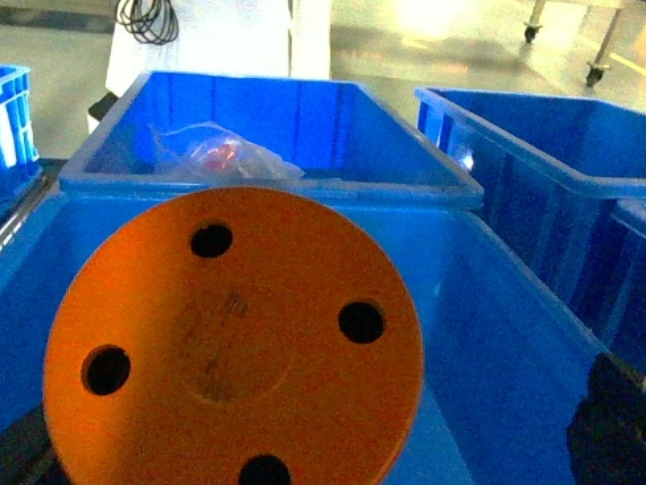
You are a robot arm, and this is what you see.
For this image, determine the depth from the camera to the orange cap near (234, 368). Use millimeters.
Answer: 65 millimeters.
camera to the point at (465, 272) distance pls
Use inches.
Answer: The camera is 16.4 inches from the point at (465, 272).
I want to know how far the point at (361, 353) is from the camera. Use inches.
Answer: It's 2.6 inches away.
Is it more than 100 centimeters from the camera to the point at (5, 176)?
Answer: No
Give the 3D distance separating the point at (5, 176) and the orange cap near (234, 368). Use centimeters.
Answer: About 78.1 centimeters.
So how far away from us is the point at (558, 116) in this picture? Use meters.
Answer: Close to 0.949 meters.
